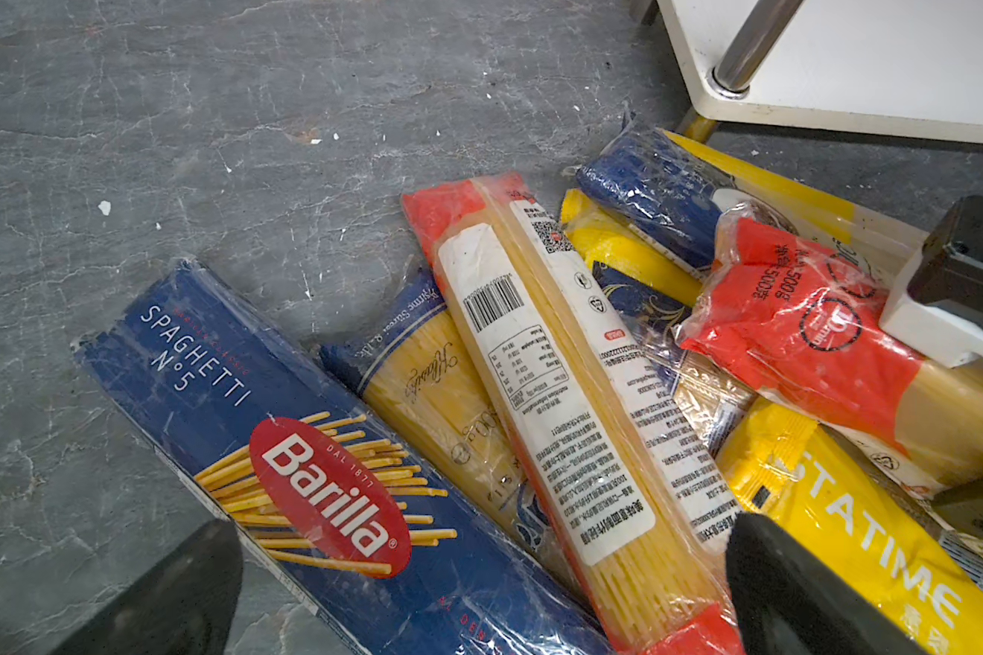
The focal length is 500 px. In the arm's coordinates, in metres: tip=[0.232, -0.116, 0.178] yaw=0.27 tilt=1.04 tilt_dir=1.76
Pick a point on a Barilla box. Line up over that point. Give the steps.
Barilla box: at (436, 598)
Where the gripper would land: (436, 586)
Gap right in the picture ≈ 0.000 m
Gap up in the picture ≈ -0.004 m
Picture right, in the arm's axes = (cos(yaw), sin(yaw)) = (cos(0.27), sin(0.27)) = (0.964, 0.267)
Picture up, in the arm's axes = (-sin(yaw), cos(yaw)) = (-0.267, 0.964)
Move = gap right × picture right + gap up × picture up = 0.000 × (0.964, 0.267) + (-0.004) × (-0.267, 0.964) = (0.001, -0.004) m
Target = tip + move = (0.232, -0.116) + (0.001, -0.004) = (0.233, -0.120) m
Distance to move = √(0.001² + (-0.004)²) = 0.004 m
Lined up already (within 0.02 m)? 0.004 < 0.02, so yes
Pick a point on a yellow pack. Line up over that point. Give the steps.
Yellow pack: at (793, 478)
Where the gripper would land: (436, 586)
Gap right in the picture ≈ 0.169 m
Gap up in the picture ≈ 0.042 m
Picture right, in the arm's axes = (cos(yaw), sin(yaw)) = (cos(0.27), sin(0.27)) = (0.964, 0.267)
Picture up, in the arm's axes = (-sin(yaw), cos(yaw)) = (-0.267, 0.964)
Move = gap right × picture right + gap up × picture up = 0.169 × (0.964, 0.267) + 0.042 × (-0.267, 0.964) = (0.152, 0.086) m
Target = tip + move = (0.232, -0.116) + (0.152, 0.086) = (0.384, -0.030) m
Distance to move = √(0.152² + 0.086²) = 0.175 m
Lined up already (within 0.02 m)? 0.175 ≥ 0.02, so no
